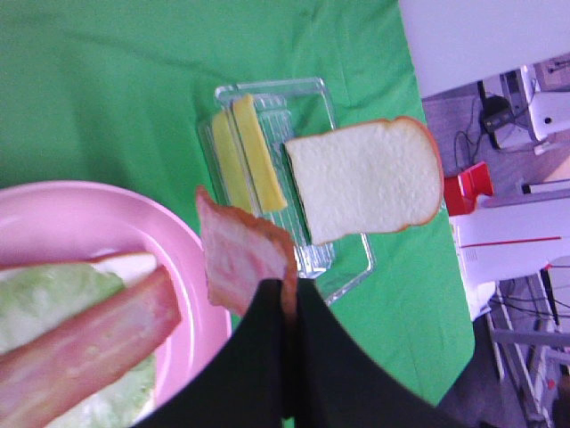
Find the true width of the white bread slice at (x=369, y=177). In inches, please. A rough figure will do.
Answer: ~5 inches
